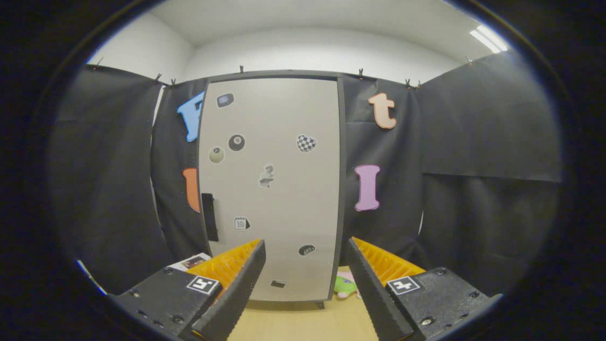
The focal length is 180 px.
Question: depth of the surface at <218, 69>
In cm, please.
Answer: 98.6 cm

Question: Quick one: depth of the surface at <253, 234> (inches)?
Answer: 13.9 in

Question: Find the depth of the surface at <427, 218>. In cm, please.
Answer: 89.5 cm

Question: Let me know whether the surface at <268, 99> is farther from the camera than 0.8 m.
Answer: No

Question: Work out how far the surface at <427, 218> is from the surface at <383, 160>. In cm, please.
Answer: 53.5 cm

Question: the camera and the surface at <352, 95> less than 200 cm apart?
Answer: Yes

